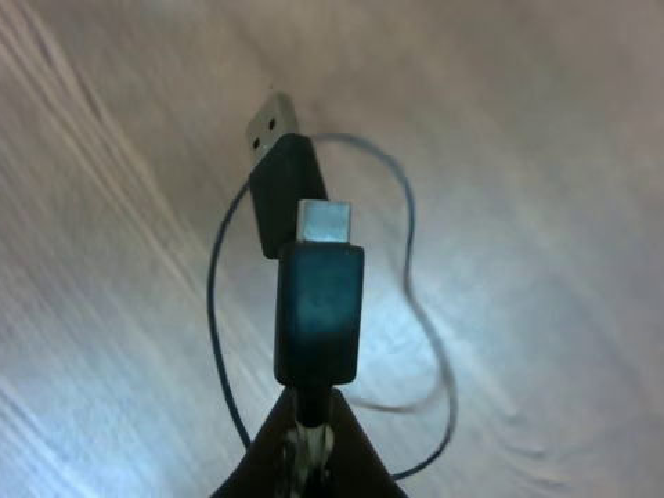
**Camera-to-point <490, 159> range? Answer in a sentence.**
Its depth is about 12.9 inches.

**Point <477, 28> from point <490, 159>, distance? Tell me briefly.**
3.7 inches

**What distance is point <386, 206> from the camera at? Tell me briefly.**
Close to 12.7 inches.

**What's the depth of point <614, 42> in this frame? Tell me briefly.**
About 13.1 inches from the camera.

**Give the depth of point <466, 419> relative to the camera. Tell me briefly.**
Roughly 13.3 inches.

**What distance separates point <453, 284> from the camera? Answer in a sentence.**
It's about 13.0 inches away.

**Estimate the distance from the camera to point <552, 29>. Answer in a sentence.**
I'd estimate 12.9 inches.

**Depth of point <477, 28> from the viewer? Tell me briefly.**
Depth: 12.6 inches.

